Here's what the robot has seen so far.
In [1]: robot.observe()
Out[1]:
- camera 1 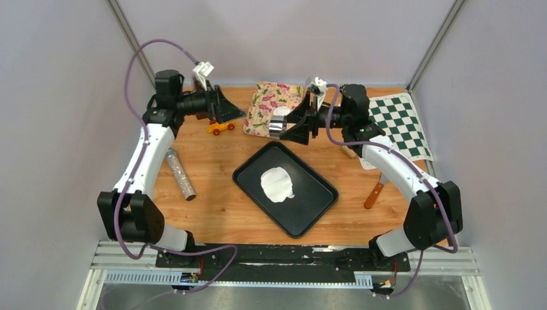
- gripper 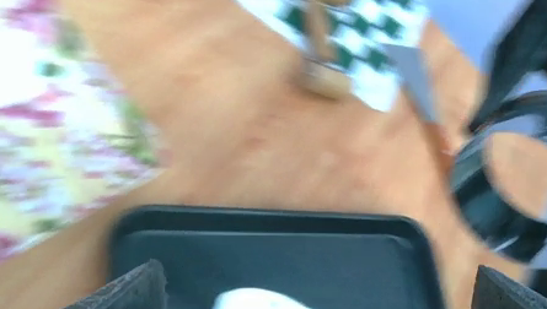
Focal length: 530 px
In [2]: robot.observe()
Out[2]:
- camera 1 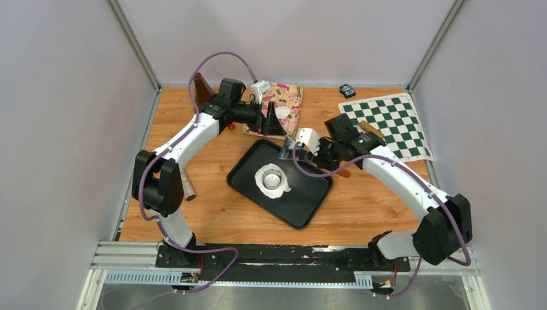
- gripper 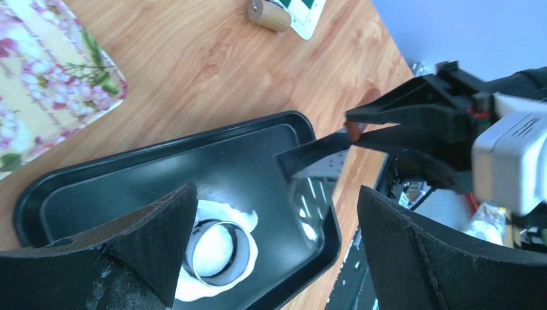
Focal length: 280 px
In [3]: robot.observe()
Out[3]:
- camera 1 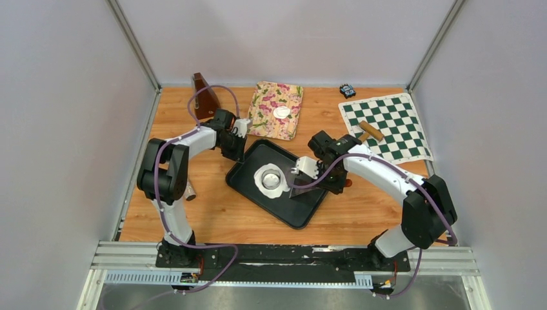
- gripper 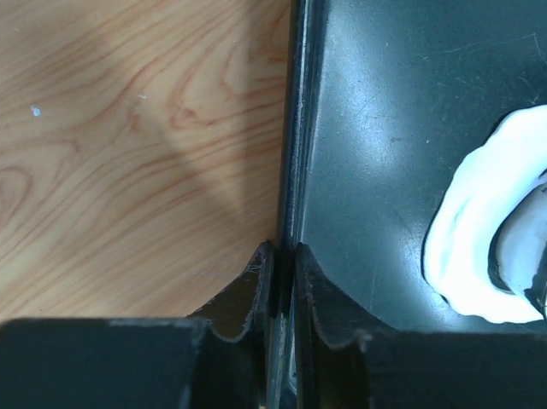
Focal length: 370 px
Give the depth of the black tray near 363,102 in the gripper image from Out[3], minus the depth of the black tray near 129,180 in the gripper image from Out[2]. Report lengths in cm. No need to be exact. -15cm.
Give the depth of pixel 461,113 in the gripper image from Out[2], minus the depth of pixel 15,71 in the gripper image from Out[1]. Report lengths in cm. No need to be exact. -28cm.
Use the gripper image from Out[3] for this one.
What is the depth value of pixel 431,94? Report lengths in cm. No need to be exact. 14cm.
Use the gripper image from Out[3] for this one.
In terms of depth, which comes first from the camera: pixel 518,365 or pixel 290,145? Pixel 518,365.
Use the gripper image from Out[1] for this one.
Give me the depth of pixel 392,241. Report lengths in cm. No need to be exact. 57cm.
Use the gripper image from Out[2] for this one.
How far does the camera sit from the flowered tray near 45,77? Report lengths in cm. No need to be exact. 24cm.
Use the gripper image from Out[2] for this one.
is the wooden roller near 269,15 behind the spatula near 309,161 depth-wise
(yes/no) Yes.
